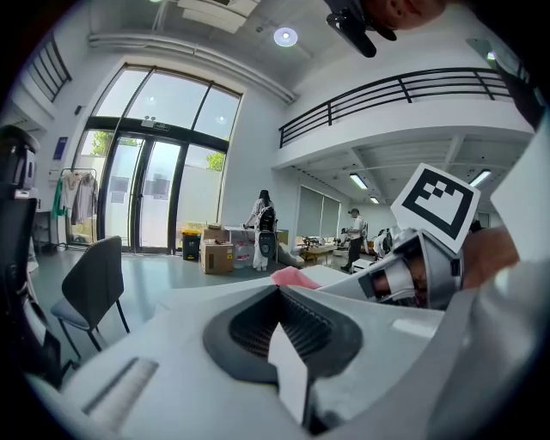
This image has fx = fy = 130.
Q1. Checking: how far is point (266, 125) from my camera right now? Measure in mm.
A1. about 2931 millimetres

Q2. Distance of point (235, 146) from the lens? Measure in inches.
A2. about 101.1 inches

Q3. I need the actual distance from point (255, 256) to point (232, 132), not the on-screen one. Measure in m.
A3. about 2.751 metres

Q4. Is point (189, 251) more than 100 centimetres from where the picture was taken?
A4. yep

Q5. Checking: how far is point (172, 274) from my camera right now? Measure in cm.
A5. about 153.7 centimetres

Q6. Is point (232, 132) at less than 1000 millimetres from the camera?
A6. nope

